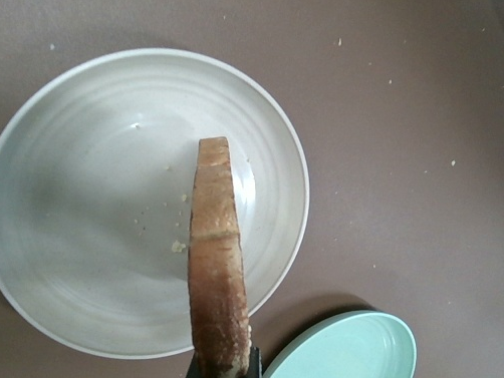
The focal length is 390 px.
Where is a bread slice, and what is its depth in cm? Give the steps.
Position in the image: (217, 283)
Edges: (190, 295), (244, 289)
Size in pixels = √((244 − 190)² + (295 − 289)²) = 54 px
Actual size ≈ 1.8 cm
Distance = focal length × actual size / size in pixels = 390 × 1.8 / 54 = 13.0 cm
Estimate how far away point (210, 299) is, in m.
0.126
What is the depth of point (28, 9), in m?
0.197
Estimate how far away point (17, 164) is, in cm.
20.3
